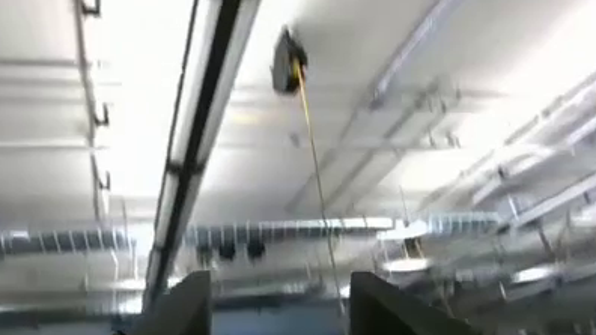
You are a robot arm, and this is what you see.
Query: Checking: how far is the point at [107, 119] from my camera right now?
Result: 10ft
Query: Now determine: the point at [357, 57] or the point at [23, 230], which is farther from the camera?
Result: the point at [23, 230]
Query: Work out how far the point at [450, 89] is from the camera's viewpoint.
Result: 11ft
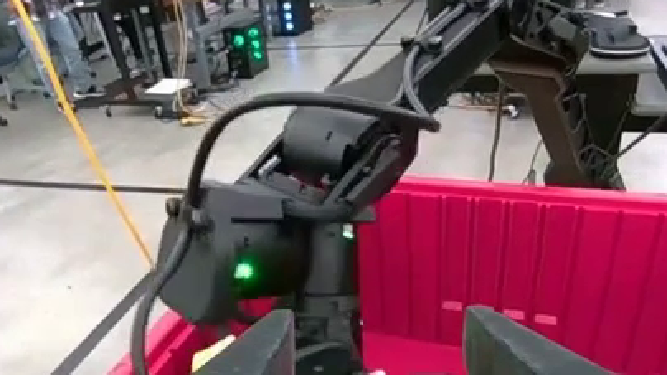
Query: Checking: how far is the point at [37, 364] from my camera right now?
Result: 6ft
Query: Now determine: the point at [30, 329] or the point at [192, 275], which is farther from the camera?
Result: the point at [30, 329]
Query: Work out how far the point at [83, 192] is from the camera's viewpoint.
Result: 11ft
